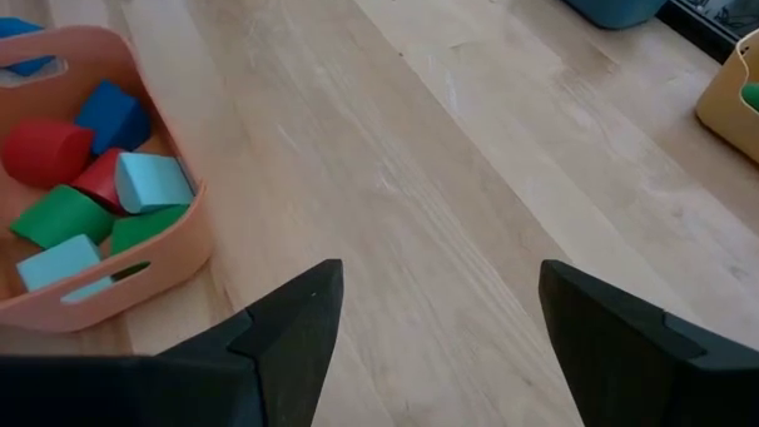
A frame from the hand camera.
Should someone push the blue block @ (113, 114) rightward, as the camera sees it, to bring it within the gripper's reach?
Yes.

Would a sideways shift to the camera's right take the gripper toward or away from the blue block @ (113, 114)?
Away from.

